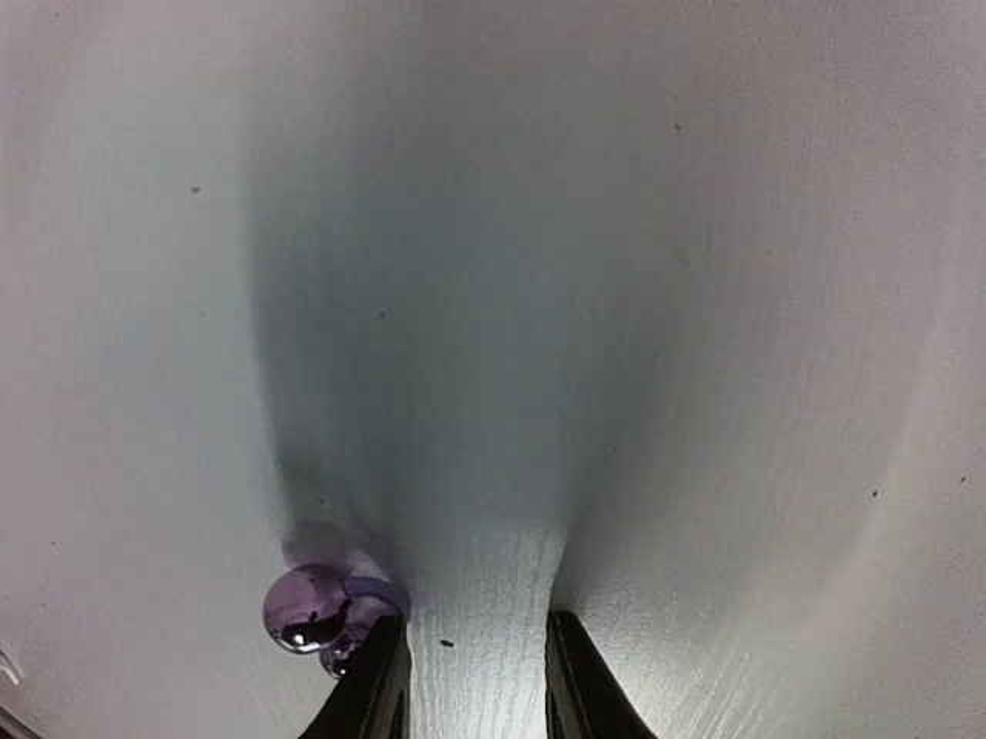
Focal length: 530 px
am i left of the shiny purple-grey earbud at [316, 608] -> no
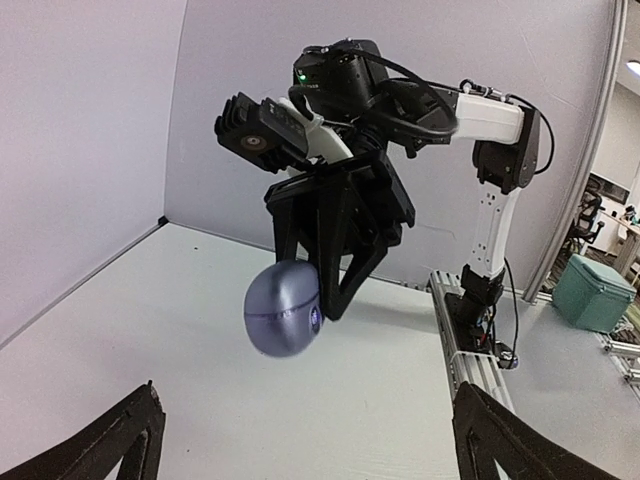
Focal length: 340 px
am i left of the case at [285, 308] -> no
